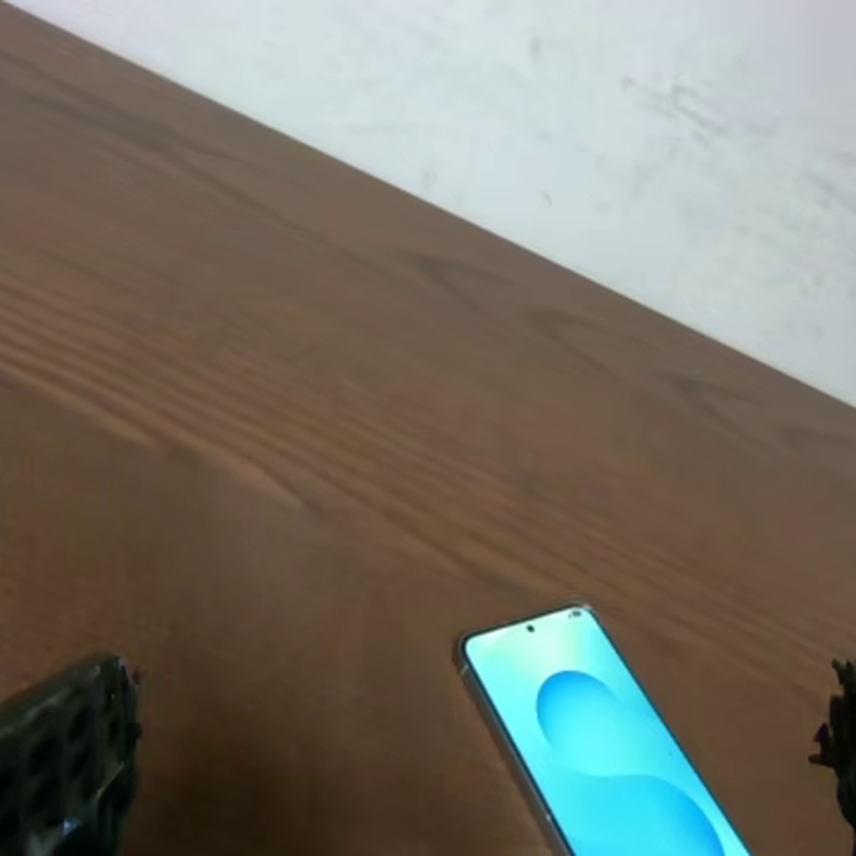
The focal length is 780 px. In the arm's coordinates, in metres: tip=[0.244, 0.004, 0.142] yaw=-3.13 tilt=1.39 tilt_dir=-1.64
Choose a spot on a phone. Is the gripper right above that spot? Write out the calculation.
Phone: pixel (607, 750)
Spot straight below the gripper: below the image
Error right in the image: about 0.115 m
Error up in the image: about 0.095 m
Image right, in the arm's axes = (cos(yaw), sin(yaw)) = (cos(-3.13), sin(-3.13)) = (-1.000, -0.012)
Image up, in the arm's axes = (-sin(yaw), cos(yaw)) = (0.012, -1.000)
Move = error right * image right + error up * image up = 0.115 * (-1.000, -0.012) + 0.095 * (0.012, -1.000) = (-0.114, -0.096) m
New position = tip + move = (0.244, 0.004) + (-0.114, -0.096) = (0.130, -0.092) m
Length of the move = sqrt((-0.114)^2 + (-0.096)^2) = 0.149 m
Lined up (within 0.02 m)? 0.149 >= 0.02, so no
